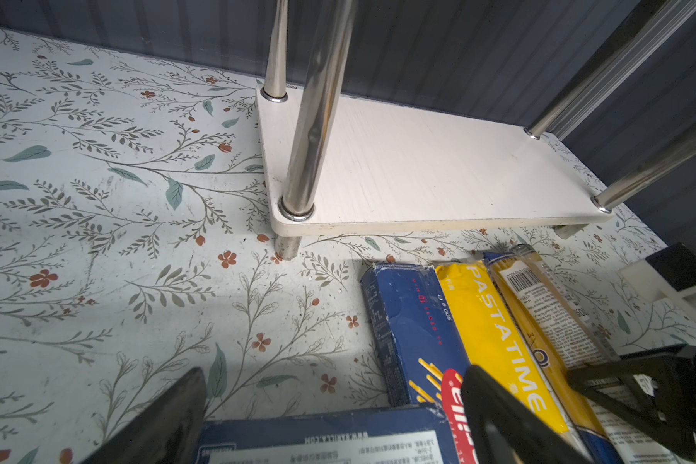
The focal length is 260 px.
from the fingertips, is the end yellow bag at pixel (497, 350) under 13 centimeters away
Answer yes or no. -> no
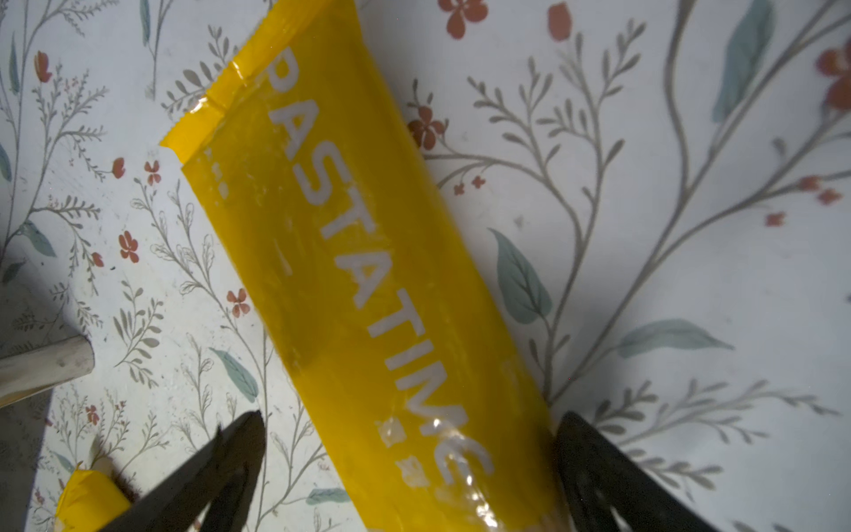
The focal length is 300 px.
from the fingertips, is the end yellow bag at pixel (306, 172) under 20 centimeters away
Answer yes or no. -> yes
